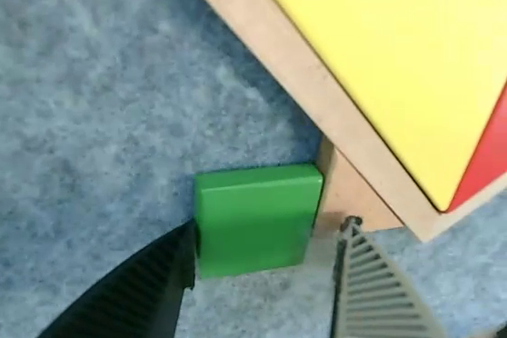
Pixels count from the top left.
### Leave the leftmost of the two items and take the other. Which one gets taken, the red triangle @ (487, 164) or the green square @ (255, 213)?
The red triangle

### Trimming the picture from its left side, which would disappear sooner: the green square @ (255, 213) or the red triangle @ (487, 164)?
The green square

